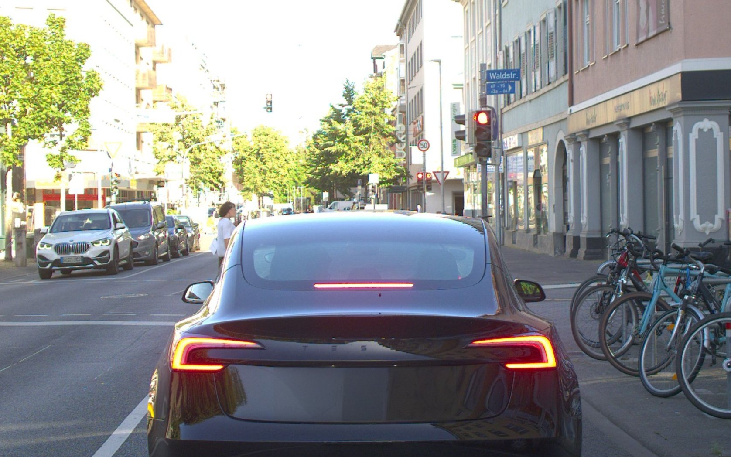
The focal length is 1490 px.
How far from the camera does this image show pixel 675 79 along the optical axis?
2881 cm

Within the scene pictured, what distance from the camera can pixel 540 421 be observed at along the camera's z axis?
18.7 ft

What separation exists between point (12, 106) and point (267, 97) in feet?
69.8

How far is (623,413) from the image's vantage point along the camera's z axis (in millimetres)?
10660

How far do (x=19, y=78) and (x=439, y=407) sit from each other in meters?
39.5

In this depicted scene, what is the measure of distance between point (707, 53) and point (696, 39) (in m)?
0.40

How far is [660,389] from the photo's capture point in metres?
11.3

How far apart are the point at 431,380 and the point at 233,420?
777mm

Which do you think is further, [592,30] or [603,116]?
[592,30]

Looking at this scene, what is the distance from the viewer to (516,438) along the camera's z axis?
18.7 ft

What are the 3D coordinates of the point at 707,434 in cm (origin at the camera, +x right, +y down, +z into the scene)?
(220, 132, 966)

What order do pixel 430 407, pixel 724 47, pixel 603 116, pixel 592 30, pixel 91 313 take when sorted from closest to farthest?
pixel 430 407 → pixel 91 313 → pixel 724 47 → pixel 603 116 → pixel 592 30

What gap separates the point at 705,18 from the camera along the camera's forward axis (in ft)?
89.2

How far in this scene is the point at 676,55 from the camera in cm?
2908

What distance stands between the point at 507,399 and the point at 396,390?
43 cm

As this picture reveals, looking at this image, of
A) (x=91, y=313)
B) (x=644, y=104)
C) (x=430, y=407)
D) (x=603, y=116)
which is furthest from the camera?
(x=603, y=116)

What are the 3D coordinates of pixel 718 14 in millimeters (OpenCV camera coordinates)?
(6396, -3860, 27126)

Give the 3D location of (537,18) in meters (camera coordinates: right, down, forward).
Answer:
(5.60, -6.79, 48.79)

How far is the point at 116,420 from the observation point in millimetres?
10456

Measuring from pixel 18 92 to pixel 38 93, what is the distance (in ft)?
2.21

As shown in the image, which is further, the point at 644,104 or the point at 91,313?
the point at 644,104

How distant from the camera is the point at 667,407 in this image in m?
10.7

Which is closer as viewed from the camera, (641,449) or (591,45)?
(641,449)
